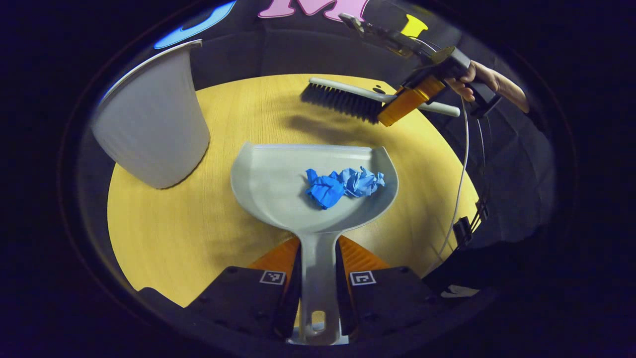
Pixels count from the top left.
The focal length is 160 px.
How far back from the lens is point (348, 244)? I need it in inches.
about 4.7 inches
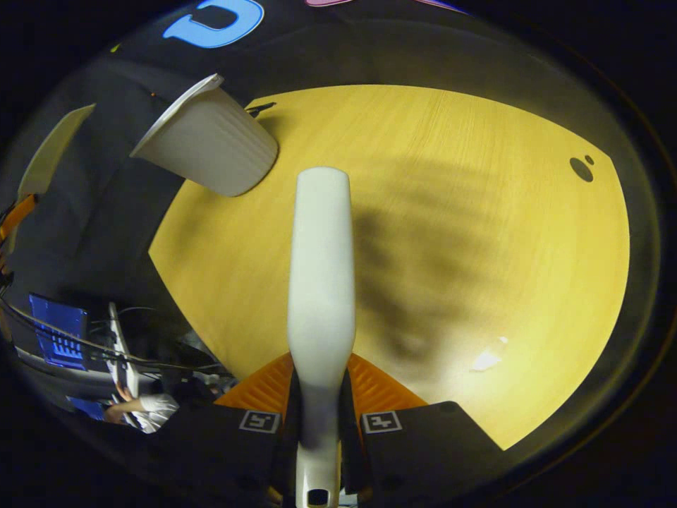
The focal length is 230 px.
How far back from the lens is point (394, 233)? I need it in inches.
about 11.2 inches
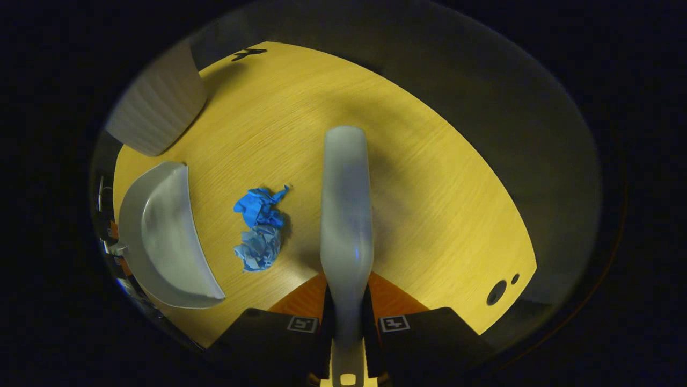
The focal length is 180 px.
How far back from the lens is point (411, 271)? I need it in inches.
about 5.9 inches
